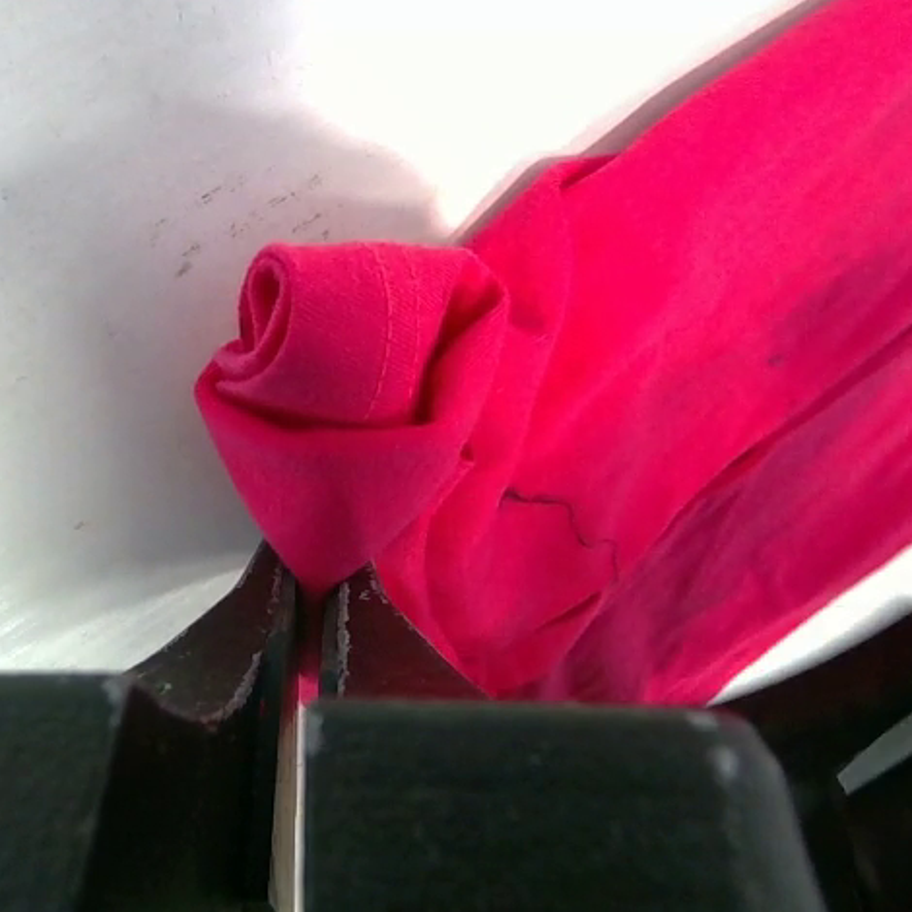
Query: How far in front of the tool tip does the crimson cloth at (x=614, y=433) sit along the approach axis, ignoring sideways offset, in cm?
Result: 3.4cm
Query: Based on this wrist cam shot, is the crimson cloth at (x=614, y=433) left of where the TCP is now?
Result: no
